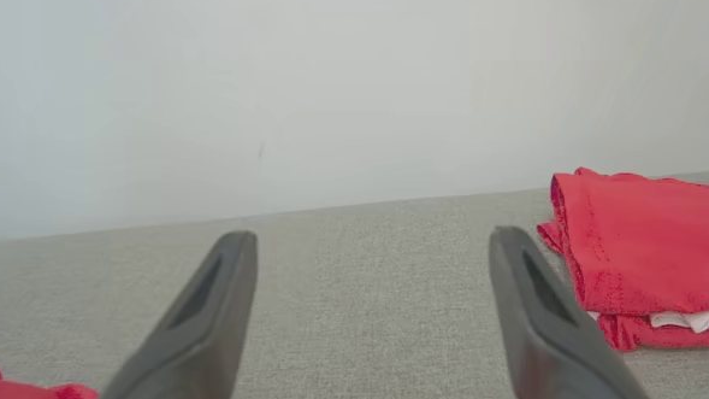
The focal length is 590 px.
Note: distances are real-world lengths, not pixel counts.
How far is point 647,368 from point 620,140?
1.242ft

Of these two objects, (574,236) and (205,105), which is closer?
(574,236)

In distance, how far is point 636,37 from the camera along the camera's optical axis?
539 millimetres

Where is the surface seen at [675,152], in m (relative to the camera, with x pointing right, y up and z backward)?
(0.328, 0.049, -0.576)

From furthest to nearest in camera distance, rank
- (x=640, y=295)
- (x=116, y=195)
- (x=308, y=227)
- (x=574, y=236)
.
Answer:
(x=116, y=195), (x=308, y=227), (x=574, y=236), (x=640, y=295)

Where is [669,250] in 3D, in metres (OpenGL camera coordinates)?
(0.160, -0.025, -0.285)

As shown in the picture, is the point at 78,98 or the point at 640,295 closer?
the point at 640,295

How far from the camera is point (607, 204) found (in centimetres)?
33.0

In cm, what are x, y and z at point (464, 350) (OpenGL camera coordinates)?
(5.3, -7.3, -27.8)

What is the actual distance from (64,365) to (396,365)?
0.175 metres

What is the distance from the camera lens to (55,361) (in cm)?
31.4

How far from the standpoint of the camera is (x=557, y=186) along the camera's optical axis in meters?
0.363

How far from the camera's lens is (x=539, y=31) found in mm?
546

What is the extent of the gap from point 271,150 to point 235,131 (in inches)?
1.58

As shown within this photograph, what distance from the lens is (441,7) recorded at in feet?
1.792

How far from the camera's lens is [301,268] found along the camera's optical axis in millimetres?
371

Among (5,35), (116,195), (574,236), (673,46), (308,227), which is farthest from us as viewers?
(116,195)

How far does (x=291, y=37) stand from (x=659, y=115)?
1.204 ft

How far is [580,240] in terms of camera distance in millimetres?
296

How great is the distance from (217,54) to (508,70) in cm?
28.1

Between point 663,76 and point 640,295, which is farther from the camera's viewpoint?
point 663,76

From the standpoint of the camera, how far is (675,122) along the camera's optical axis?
0.565 meters

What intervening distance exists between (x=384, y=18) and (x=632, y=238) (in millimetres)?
341
